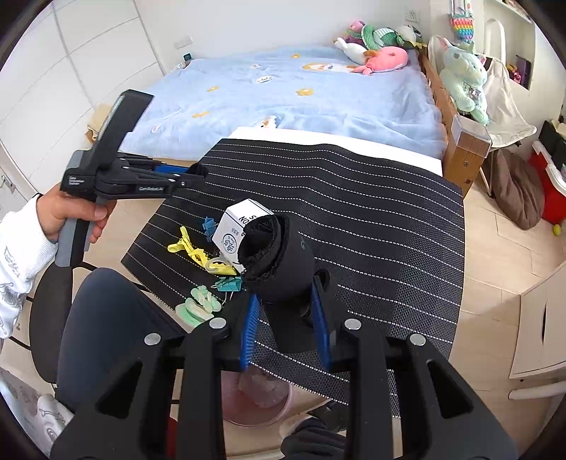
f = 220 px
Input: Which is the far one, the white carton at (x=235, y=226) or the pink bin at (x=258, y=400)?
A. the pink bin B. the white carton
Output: A
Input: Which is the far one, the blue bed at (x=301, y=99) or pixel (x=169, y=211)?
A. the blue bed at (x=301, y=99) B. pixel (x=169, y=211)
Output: A
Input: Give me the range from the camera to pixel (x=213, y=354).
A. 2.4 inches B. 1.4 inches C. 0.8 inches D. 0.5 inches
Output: A
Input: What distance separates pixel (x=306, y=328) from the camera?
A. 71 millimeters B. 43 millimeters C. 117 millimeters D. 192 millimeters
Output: C
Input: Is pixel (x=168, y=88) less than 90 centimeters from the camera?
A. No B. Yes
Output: A
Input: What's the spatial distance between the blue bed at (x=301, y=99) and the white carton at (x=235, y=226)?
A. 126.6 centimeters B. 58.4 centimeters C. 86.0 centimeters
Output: B
